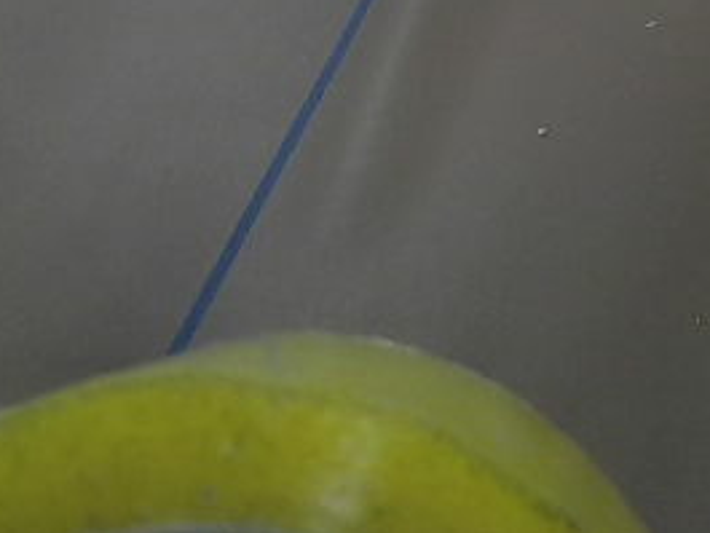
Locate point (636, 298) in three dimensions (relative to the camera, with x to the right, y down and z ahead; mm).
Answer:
(118, 14, 516)

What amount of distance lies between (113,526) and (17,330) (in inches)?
24.38

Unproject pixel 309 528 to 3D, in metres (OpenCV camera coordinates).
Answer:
(-0.004, 0.022, 0.111)

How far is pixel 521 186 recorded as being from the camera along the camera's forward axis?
1.925ft

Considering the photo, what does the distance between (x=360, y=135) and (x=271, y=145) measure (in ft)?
0.193

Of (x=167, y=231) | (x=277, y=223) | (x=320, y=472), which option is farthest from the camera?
(x=167, y=231)

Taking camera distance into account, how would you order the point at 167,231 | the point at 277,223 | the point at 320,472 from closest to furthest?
1. the point at 320,472
2. the point at 277,223
3. the point at 167,231

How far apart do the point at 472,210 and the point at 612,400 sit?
0.136 m

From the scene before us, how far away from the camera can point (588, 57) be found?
614mm

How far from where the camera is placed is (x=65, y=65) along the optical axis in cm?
86.3

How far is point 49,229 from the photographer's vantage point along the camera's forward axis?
0.758m

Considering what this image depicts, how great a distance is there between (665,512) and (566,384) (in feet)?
0.242

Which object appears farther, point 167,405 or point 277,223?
point 277,223

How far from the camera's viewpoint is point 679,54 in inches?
22.90

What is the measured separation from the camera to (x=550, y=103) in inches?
23.98

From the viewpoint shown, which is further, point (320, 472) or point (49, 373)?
point (49, 373)

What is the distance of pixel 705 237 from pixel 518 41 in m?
0.182

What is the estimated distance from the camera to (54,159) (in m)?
0.798

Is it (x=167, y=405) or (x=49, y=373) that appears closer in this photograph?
(x=167, y=405)

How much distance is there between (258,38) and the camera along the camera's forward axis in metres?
0.770

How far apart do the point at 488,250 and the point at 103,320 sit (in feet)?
0.732

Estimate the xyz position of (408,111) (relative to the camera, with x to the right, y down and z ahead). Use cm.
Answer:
(2.8, -8.3, 65.9)

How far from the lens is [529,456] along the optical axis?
4.68 inches
